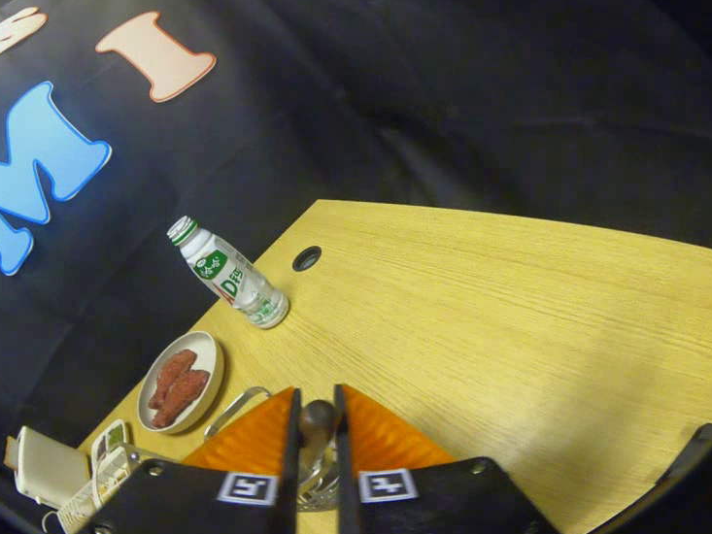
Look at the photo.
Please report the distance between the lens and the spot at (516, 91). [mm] The spot at (516, 91) sits about 434 mm away.
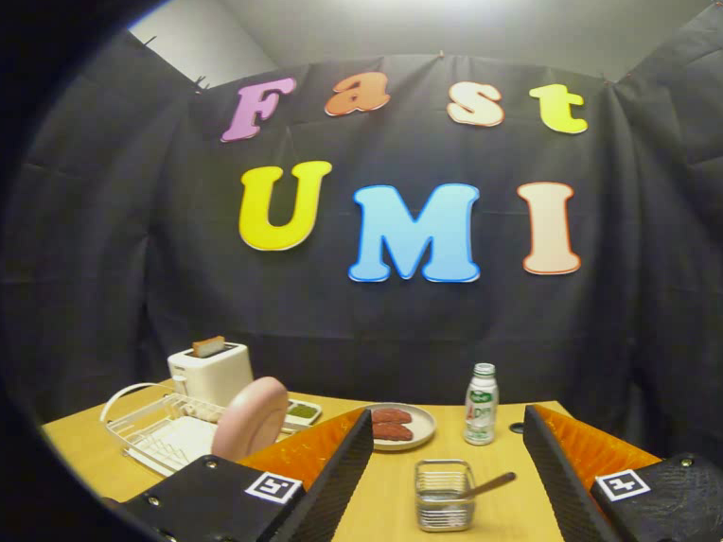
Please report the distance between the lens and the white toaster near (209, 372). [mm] The white toaster near (209, 372) sits about 607 mm away.
